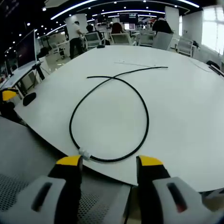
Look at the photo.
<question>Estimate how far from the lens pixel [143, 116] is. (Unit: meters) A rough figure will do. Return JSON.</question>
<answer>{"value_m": 0.29}</answer>
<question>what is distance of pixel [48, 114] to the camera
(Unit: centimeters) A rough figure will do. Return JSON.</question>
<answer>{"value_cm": 33}</answer>
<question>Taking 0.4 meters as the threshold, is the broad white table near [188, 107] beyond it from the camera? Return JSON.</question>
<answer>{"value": false}</answer>
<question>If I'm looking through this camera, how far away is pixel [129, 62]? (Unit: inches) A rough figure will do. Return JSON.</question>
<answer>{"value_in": 23}</answer>
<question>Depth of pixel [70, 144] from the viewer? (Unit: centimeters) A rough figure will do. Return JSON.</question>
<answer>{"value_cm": 24}</answer>
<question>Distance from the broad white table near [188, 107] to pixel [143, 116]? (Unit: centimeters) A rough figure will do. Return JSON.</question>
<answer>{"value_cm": 18}</answer>
